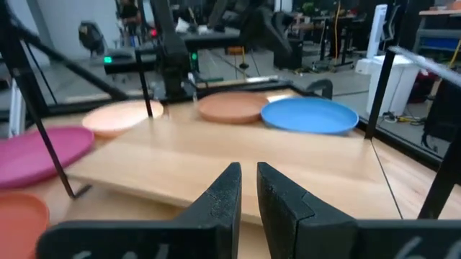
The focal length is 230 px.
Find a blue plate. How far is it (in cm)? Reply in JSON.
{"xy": [300, 114], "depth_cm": 53.6}
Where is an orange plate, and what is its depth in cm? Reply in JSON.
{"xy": [231, 107], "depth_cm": 60.4}
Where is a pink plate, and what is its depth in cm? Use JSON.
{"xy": [26, 162], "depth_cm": 41.9}
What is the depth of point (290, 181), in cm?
8.3
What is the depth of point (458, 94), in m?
1.74
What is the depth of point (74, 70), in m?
0.60
